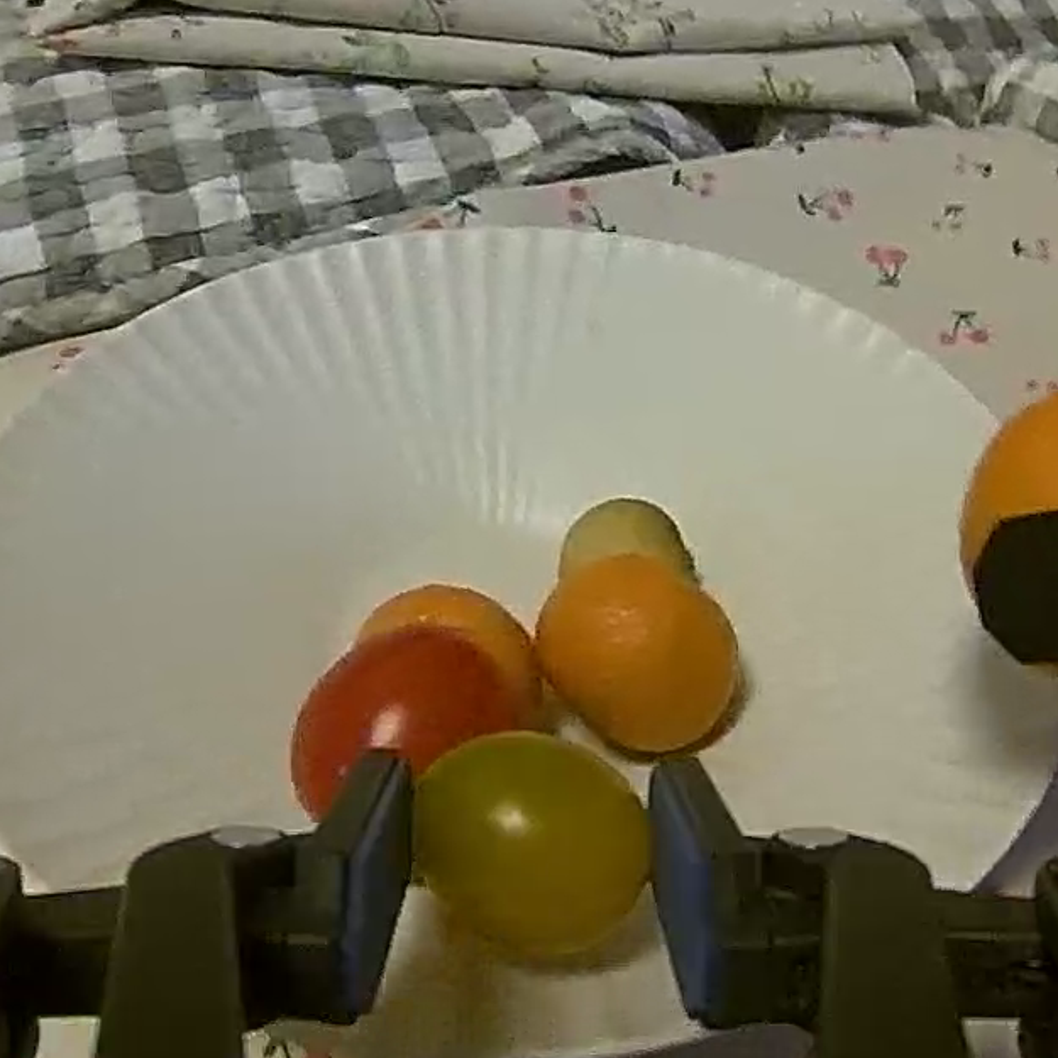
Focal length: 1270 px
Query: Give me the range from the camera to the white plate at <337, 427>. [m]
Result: About 0.281 m.
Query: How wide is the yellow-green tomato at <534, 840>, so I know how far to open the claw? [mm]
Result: I'd say 30 mm.
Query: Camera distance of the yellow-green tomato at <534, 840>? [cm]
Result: Maybe 14.5 cm.
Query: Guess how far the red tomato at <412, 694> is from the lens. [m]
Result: I'd estimate 0.184 m.
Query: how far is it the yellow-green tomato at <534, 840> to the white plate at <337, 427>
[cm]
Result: Roughly 15.3 cm in a straight line.
